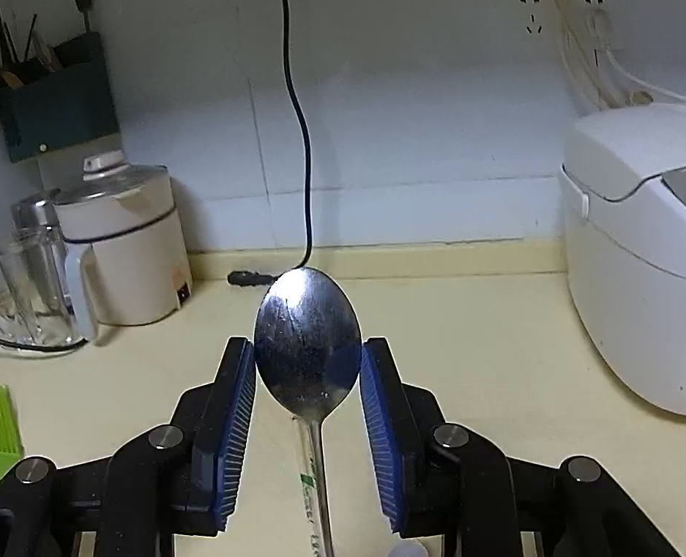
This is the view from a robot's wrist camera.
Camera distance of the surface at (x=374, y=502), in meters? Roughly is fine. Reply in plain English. The z-distance from the camera to the surface at (x=374, y=502) is 0.28 m.
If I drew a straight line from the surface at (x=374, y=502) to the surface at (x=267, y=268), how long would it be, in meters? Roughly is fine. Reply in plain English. Between the surface at (x=374, y=502) and the surface at (x=267, y=268), the distance is 0.42 m.
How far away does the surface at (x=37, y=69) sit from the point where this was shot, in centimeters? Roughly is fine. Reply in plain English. From the viewpoint of this photo, the surface at (x=37, y=69) is 53 cm away.
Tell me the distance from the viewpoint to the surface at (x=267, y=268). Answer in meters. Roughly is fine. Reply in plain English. In camera coordinates, the surface at (x=267, y=268) has a depth of 0.65 m.
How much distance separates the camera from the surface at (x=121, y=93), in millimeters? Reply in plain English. The surface at (x=121, y=93) has a depth from the camera of 585 mm.
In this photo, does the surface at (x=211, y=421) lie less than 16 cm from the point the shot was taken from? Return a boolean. True
